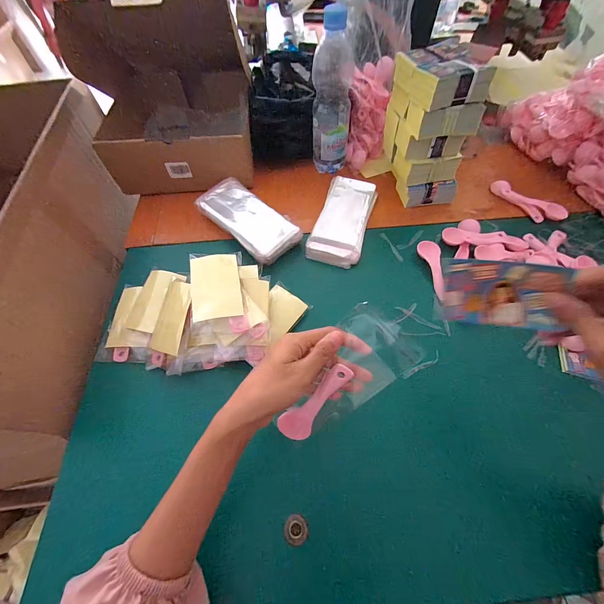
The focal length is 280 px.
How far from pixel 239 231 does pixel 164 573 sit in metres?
0.395

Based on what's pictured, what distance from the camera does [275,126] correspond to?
537mm

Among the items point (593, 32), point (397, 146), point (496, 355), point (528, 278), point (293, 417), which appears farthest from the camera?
point (593, 32)

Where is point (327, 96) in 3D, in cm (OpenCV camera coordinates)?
(4.2, -33.5, 45.9)

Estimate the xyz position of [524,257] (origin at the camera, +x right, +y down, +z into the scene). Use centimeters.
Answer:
(35.4, -7.1, 44.9)

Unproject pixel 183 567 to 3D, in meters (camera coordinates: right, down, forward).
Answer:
(-0.093, 0.209, 0.221)

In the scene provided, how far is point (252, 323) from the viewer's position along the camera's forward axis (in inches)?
13.66

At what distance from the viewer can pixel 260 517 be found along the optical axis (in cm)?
36.8

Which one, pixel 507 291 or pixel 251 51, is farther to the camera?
pixel 251 51

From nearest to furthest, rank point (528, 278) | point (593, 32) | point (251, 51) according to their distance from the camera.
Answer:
1. point (528, 278)
2. point (251, 51)
3. point (593, 32)

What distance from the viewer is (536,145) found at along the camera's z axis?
57.9 centimetres

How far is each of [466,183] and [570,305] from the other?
430 mm

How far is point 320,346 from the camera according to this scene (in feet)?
0.824

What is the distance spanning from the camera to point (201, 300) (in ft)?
1.132

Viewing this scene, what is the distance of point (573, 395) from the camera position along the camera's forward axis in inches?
10.60

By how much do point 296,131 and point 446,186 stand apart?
11.85 inches

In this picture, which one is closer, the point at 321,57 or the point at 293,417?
the point at 293,417

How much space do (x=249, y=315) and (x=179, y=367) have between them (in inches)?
4.22

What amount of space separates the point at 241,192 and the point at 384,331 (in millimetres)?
343

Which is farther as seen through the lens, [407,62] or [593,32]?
[593,32]

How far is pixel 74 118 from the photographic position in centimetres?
47.6

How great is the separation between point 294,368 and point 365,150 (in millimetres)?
511

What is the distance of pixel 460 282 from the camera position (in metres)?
0.258
